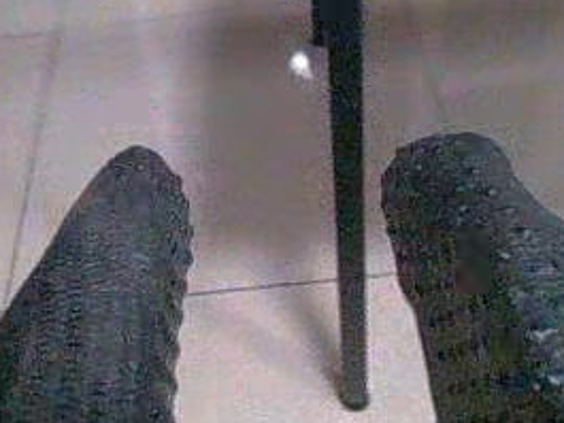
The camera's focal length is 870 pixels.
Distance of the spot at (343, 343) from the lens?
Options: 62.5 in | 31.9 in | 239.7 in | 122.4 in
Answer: 31.9 in
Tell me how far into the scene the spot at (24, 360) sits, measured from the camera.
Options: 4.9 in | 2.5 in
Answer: 2.5 in
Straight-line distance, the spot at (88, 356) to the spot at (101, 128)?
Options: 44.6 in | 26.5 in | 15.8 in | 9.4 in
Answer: 44.6 in
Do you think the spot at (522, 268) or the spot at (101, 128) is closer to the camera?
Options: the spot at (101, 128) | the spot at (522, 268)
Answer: the spot at (522, 268)
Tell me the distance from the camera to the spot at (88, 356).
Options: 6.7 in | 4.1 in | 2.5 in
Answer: 2.5 in
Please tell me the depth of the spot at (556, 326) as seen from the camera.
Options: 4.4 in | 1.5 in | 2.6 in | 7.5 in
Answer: 2.6 in
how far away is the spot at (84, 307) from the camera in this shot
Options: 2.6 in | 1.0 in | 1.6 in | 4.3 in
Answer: 2.6 in
